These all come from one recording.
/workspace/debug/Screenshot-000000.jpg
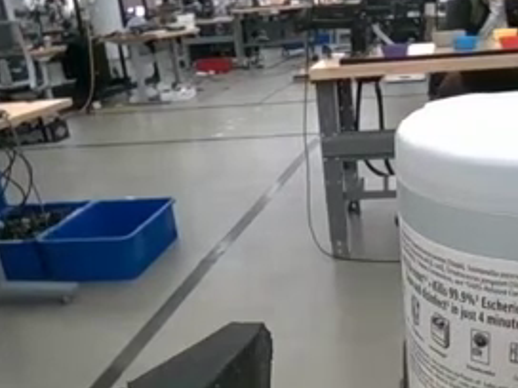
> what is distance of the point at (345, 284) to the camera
2.3 meters.
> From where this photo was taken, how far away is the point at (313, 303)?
2.2 meters.
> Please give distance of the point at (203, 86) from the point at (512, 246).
5.8 meters.
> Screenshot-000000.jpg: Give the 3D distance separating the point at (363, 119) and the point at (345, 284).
1.4 meters.
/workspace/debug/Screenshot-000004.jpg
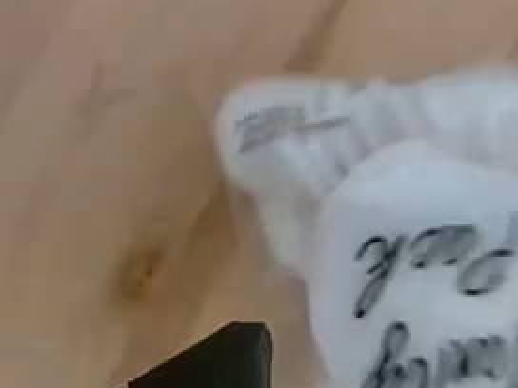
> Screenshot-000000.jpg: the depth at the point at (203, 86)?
5.8 meters.
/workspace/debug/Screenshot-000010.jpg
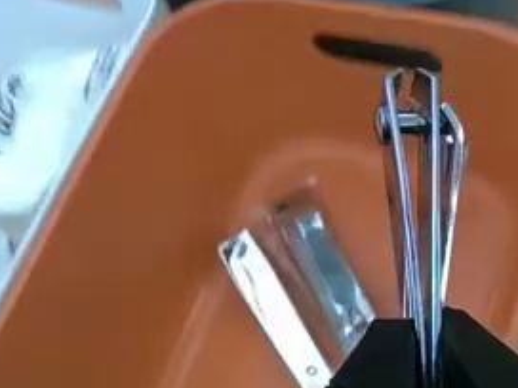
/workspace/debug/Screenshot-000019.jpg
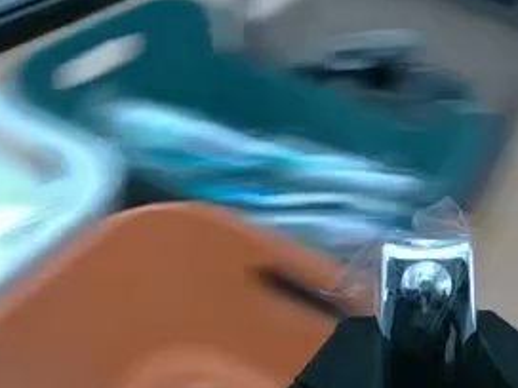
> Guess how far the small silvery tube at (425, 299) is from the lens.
0.1 meters.
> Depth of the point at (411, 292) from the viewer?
0.1 meters.
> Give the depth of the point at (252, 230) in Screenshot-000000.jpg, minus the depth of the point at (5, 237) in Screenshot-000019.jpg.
2.7 meters.
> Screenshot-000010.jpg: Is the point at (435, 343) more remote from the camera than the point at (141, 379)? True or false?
False.
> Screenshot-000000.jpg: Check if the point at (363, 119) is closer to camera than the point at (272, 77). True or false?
True.
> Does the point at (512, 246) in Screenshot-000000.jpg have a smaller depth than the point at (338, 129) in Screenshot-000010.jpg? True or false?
True.
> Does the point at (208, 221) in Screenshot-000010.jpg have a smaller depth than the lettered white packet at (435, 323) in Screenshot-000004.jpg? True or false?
False.
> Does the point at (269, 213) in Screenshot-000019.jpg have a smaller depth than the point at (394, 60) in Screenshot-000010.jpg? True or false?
False.
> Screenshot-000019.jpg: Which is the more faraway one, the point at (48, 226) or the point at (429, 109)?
The point at (429, 109).
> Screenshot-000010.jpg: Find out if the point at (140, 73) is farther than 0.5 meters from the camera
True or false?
False.
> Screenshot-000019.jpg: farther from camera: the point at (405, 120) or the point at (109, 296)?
The point at (405, 120).
